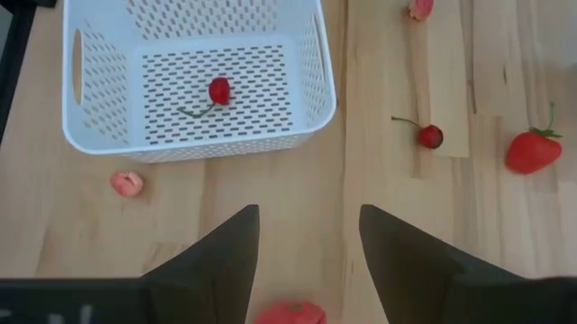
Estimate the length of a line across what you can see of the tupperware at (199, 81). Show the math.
Actual size ≈ 19.9 cm
Endpoints: (61, 81), (334, 81)
Size in the image = 334 - 61 = 273 px
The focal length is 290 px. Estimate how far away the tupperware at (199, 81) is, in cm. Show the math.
Depth = focal length * actual size / size in the image = 290 * 19.9 / 273 = 21.1 cm
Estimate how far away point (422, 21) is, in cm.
33.7
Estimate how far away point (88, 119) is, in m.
0.23
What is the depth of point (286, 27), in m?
0.30
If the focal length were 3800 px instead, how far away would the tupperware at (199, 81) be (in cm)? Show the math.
Depth = focal length * actual size / size in the image = 3800 * 19.9 / 273 = 277.0 cm
